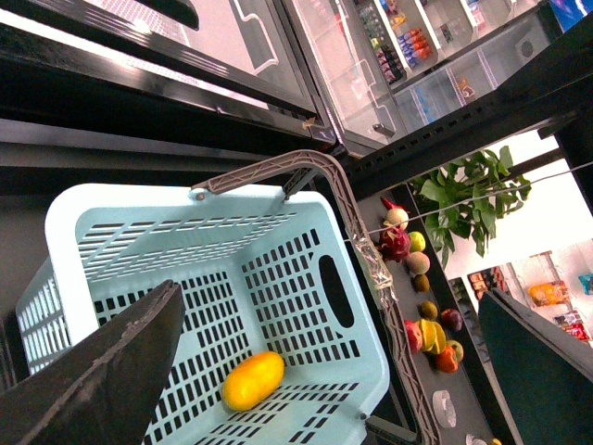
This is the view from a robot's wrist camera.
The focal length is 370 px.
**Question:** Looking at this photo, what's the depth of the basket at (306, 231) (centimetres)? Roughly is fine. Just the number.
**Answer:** 55

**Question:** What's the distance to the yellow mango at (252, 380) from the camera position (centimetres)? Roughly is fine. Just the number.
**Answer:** 49

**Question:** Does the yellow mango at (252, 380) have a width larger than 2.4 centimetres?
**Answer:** yes

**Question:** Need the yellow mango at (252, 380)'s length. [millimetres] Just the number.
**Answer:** 102

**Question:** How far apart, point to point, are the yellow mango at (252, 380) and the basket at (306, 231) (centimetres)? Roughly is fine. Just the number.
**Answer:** 22

